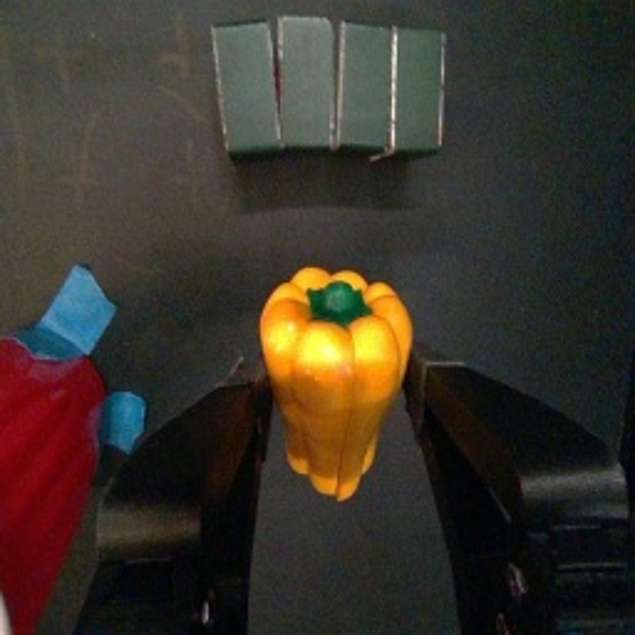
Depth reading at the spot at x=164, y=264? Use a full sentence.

The spot at x=164, y=264 lies at roughly 0.196 m from the camera.

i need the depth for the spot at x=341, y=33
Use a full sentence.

From where the picture was taken, the spot at x=341, y=33 is about 0.163 m away.

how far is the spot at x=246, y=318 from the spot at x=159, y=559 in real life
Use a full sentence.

As the crow flies, the spot at x=159, y=559 to the spot at x=246, y=318 is 0.140 m.

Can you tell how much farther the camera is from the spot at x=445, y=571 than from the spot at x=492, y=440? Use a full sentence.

Seen from the camera, the spot at x=445, y=571 lies further off than the spot at x=492, y=440 by about 0.171 m.

